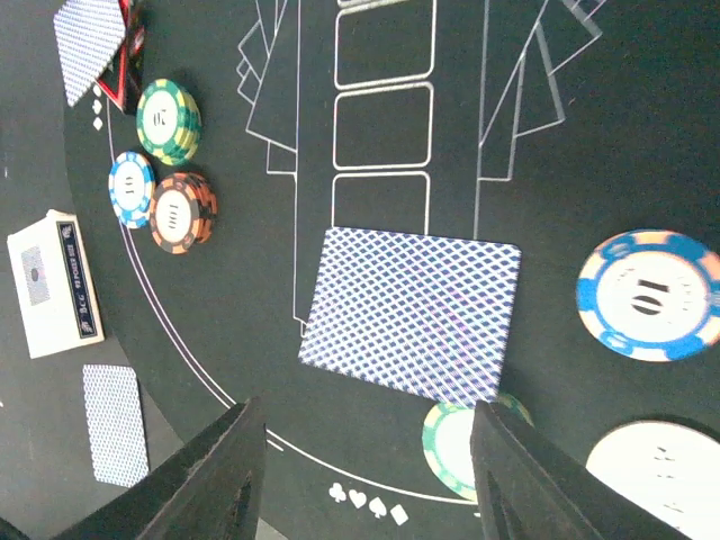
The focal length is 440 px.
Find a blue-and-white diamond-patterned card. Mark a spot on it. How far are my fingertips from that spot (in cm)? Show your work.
Where the fingertips would meet: at (368, 424), depth ≈ 9.6 cm
Blue-and-white diamond-patterned card: at (411, 312), depth ≈ 18.2 cm
Forward = object depth - fingertip depth = 18.2 - 9.6 = 8.6 cm
Right of the fingertips ≈ 2.0 cm
Down from the fingertips ≈ -1.6 cm
Distance = √(forward² + right² + down²) = √(8.6² + 2.0² + (-1.6)²) = 9.0 cm
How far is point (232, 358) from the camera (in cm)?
23.9
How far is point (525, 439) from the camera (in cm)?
7.1
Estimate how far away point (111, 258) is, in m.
0.285
